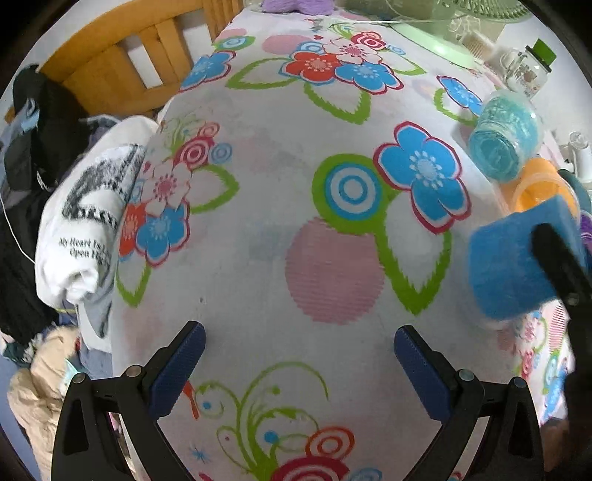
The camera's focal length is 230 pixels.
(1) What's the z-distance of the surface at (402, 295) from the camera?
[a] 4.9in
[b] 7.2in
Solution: a
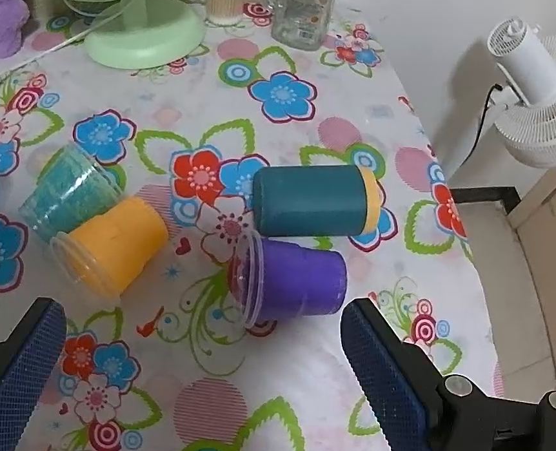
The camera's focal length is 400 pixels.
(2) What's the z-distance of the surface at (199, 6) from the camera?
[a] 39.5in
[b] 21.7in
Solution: b
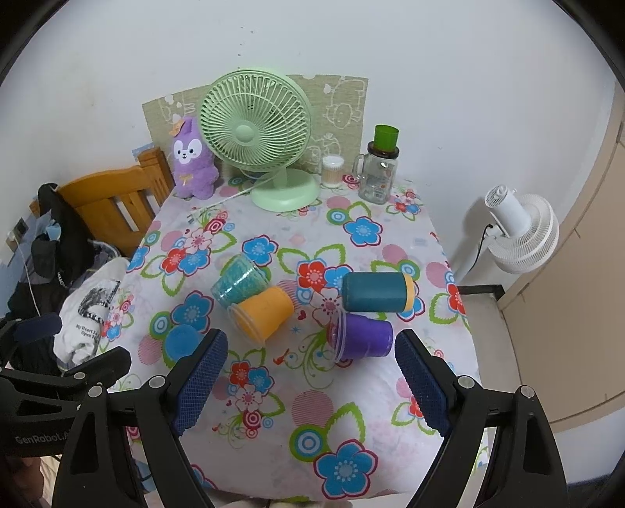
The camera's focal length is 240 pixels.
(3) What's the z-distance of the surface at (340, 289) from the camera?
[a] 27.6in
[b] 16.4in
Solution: b
